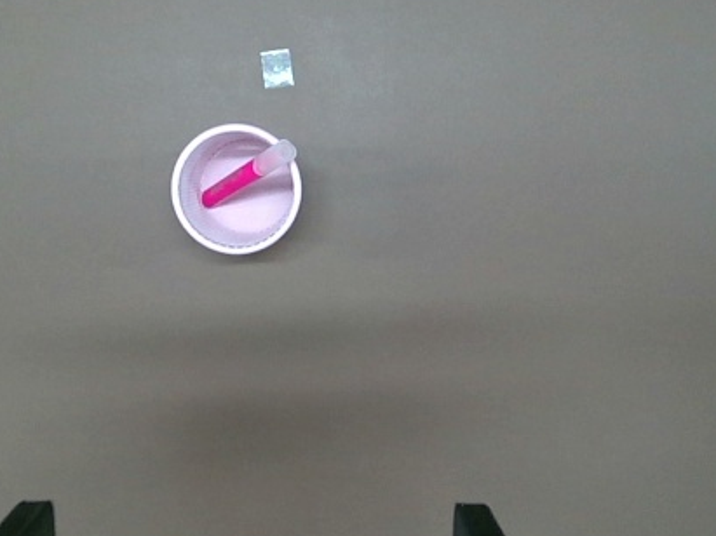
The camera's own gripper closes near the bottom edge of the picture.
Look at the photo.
The gap from the gripper tips to the pink marker is around 32.1 centimeters.
